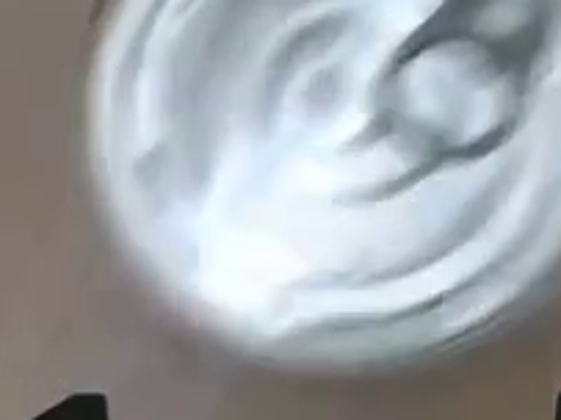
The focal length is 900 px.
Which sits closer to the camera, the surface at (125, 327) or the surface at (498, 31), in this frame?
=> the surface at (498, 31)
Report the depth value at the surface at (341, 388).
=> 17.0 cm
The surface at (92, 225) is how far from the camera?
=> 18.0 cm
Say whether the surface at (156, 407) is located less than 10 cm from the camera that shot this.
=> no
